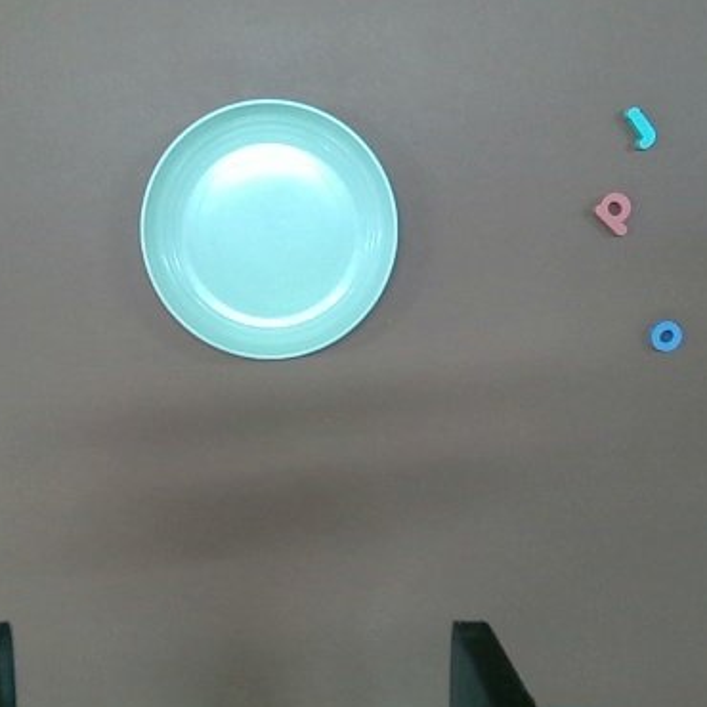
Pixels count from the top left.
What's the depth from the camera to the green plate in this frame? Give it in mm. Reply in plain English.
From the viewpoint of this photo, the green plate is 583 millimetres away.

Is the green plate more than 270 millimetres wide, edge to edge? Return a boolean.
false

